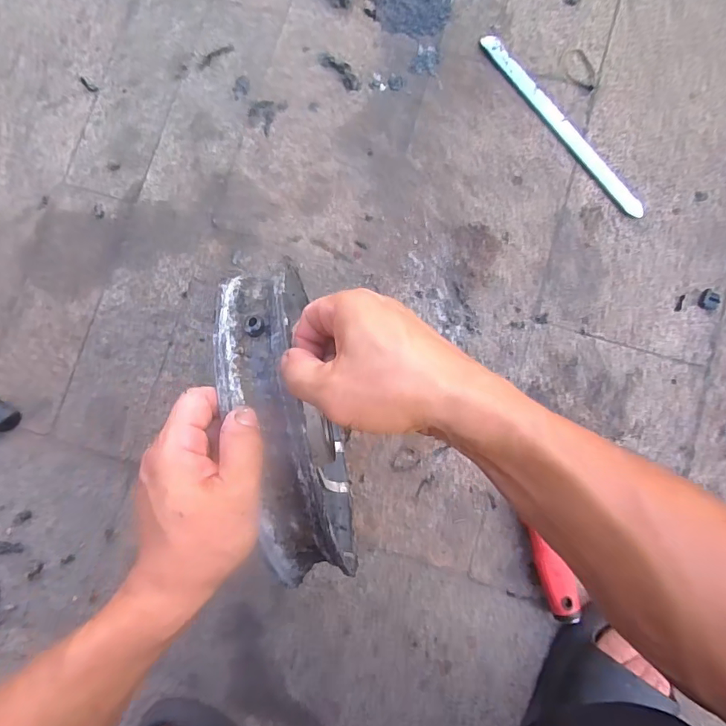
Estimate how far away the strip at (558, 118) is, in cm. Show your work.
Opposite edges: (482, 37), (641, 218)
True size: about 28.9 cm
Apparent size = sqrt((641 - 482)^2 + (218 - 37)^2) = 241 px
Focal length: about 480 px
Depth = focal length * true size / apparent size = 480 * 28.9 / 241 = 57.6 cm
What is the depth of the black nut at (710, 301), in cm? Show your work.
Opposite edges: (713, 289), (702, 309)
True size: about 2.5 cm
Apparent size = sqrt((713 - 702)^2 + (309 - 289)^2) = 23 px
Depth = focal length * true size / apparent size = 480 * 2.5 / 23 = 52.2 cm
